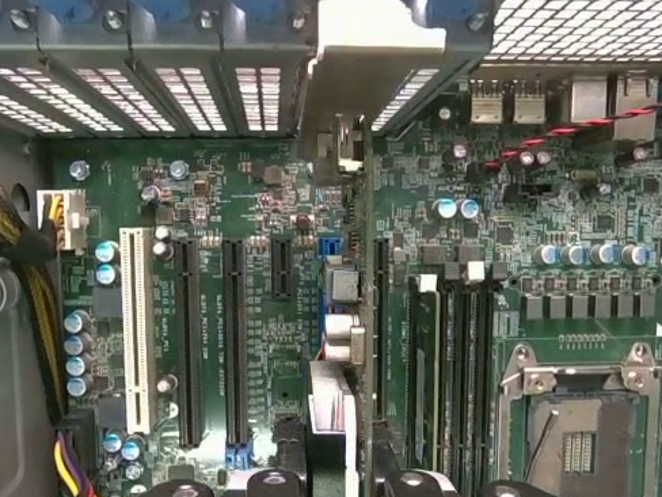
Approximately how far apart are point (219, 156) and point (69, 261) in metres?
0.078

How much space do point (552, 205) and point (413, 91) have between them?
113mm

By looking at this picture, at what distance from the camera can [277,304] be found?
0.232 m

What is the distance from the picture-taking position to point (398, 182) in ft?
0.776

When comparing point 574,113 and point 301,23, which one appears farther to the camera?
point 574,113

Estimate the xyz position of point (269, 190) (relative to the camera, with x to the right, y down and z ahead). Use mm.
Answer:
(-27, -25, 231)

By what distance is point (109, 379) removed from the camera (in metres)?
0.224

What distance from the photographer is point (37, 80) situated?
14.0cm

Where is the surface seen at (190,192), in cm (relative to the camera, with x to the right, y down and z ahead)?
(-6.0, -2.4, 22.7)

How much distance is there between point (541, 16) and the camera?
0.164 m

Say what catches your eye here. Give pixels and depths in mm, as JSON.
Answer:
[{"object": "processor socket", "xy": [574, 447], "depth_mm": 247}, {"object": "gpu", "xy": [330, 486], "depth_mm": 121}]

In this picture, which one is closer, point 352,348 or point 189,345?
point 352,348

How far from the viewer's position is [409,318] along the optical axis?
0.237 m

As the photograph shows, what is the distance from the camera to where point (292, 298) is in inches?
9.09

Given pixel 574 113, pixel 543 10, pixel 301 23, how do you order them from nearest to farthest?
pixel 301 23 < pixel 543 10 < pixel 574 113

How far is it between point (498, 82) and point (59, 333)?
20.8 cm

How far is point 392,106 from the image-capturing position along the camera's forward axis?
184 millimetres

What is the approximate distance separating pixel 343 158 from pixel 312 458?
74mm
